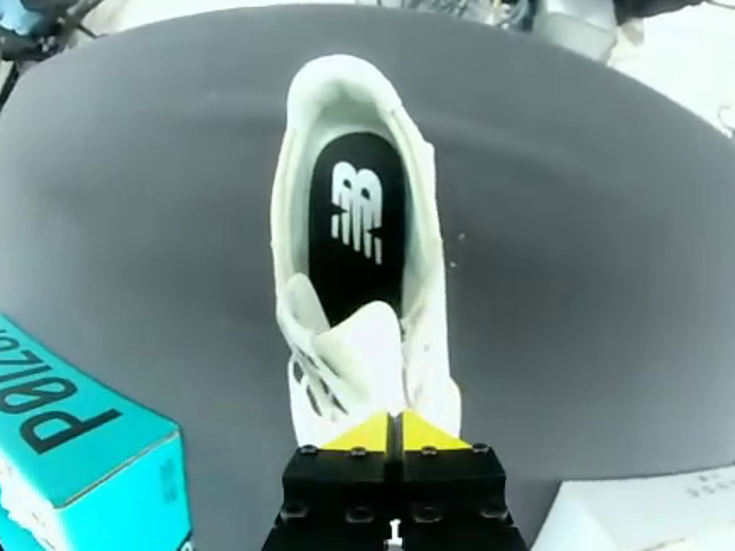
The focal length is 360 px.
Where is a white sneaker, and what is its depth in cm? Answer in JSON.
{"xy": [353, 215], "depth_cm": 20.6}
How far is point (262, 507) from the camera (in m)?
0.246
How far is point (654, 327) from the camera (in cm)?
23.9
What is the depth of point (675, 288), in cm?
23.9
